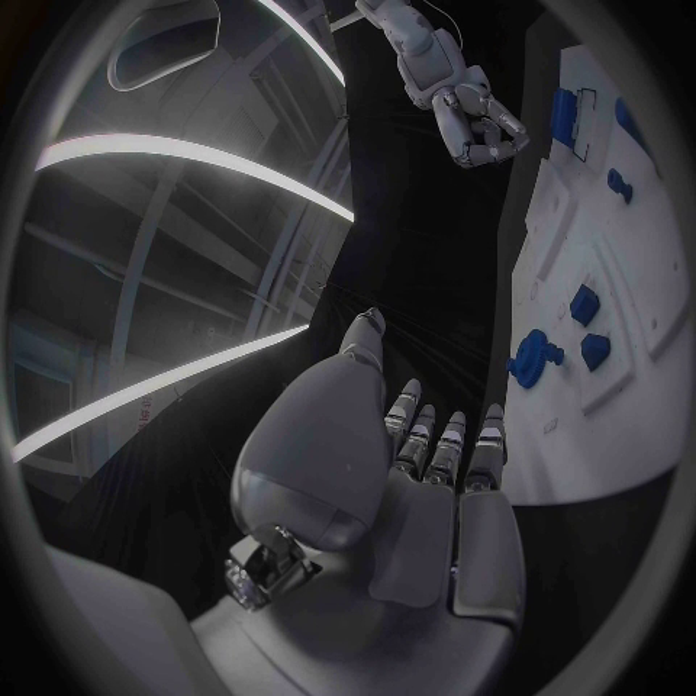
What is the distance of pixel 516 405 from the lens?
0.574 ft

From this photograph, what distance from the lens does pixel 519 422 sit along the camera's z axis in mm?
157
